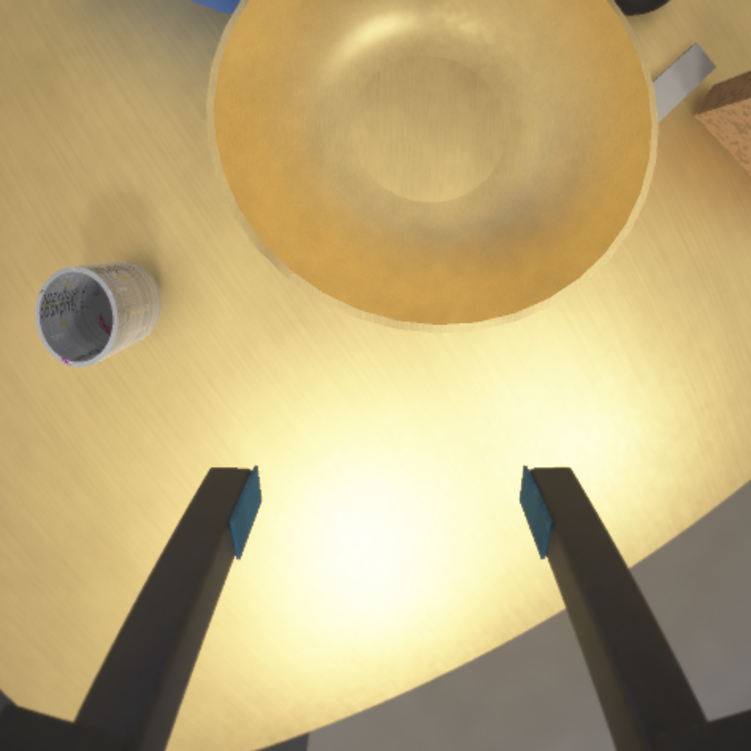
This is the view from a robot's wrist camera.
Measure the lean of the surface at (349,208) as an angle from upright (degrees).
55
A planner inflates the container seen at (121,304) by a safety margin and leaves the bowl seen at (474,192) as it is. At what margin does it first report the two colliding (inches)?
2.3
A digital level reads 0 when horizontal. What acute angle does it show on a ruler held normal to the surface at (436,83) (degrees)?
90
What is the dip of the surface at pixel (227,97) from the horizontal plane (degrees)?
72
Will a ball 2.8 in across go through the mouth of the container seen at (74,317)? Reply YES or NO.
NO
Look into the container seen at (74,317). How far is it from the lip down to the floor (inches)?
1.8
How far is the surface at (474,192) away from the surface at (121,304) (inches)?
6.1
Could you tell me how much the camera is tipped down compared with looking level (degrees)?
76
